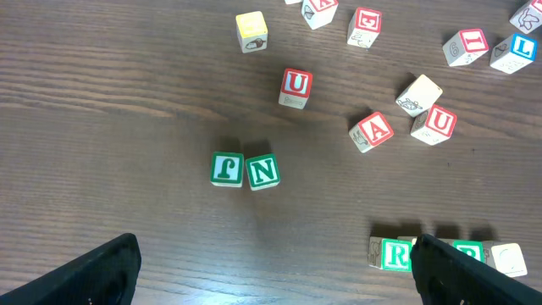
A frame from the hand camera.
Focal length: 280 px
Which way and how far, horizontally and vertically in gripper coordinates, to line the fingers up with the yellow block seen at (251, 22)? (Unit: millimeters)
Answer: Move the gripper 24 mm to the left and 68 mm up.
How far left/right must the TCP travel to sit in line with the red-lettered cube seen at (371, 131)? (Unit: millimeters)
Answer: From here, 103 mm to the right.
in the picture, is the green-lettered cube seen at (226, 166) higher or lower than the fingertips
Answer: The green-lettered cube seen at (226, 166) is higher in the picture.
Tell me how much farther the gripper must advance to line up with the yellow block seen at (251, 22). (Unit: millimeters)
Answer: The yellow block seen at (251, 22): 265 mm.
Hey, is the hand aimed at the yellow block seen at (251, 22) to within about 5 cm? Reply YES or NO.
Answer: NO
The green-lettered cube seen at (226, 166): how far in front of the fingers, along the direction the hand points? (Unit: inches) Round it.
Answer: The green-lettered cube seen at (226, 166): 6 in.
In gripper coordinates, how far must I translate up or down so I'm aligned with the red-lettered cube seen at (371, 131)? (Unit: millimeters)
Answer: Go 34 mm down.
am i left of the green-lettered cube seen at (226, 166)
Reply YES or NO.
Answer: NO
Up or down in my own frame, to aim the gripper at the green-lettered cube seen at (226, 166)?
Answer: Go down.
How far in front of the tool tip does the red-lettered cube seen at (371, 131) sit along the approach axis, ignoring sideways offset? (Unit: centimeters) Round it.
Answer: Estimated 20 cm.
